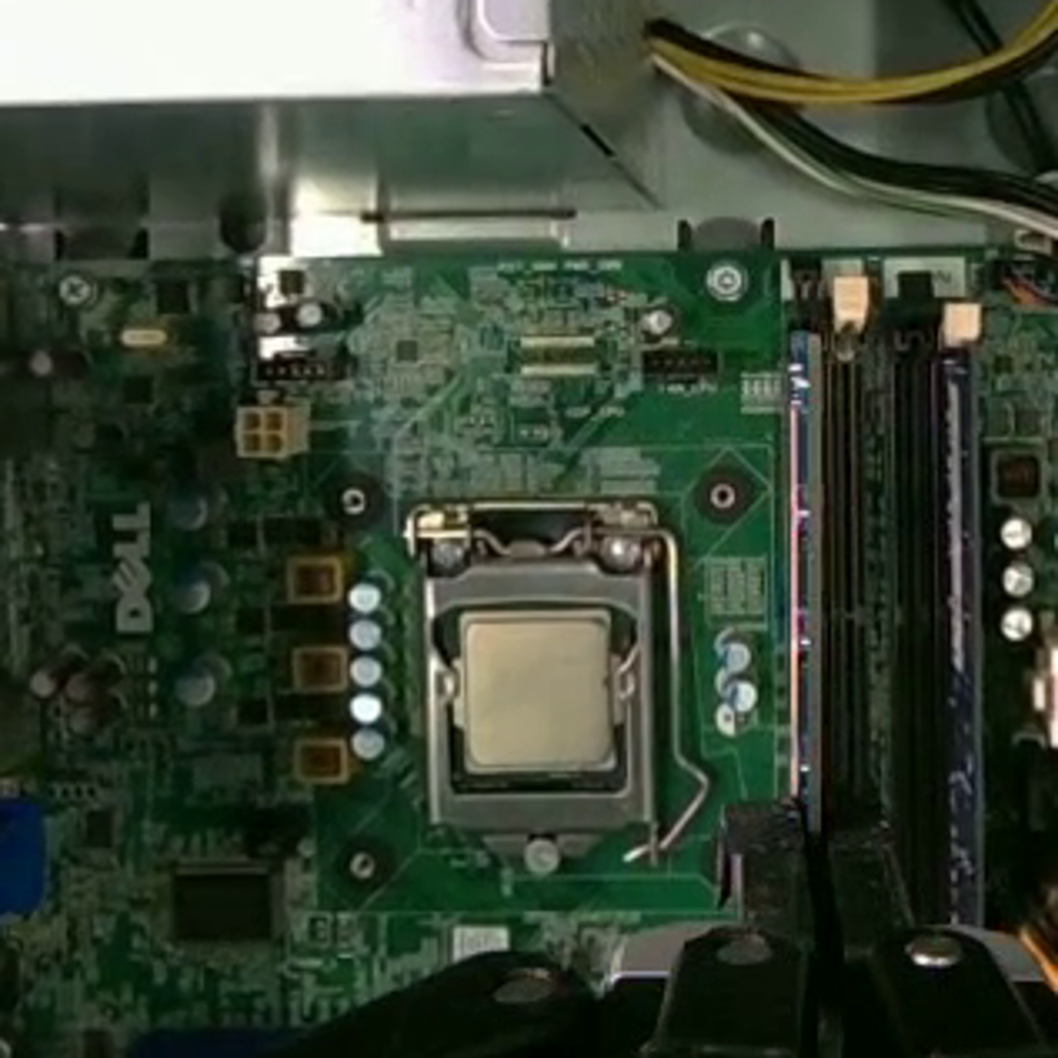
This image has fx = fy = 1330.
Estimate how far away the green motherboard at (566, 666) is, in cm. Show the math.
True size ≈ 19.9 cm
Opposite edges: (27, 682), (1025, 653)
Apparent size = sqrt((1025 - 27)^2 + (682 - 653)^2) = 998 px
Distance from the camera = focal length * true size / apparent size = 1330 * 19.9 / 998 = 26.5 cm
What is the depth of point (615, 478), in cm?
26.7
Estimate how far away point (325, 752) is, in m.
0.266
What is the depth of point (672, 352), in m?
0.266
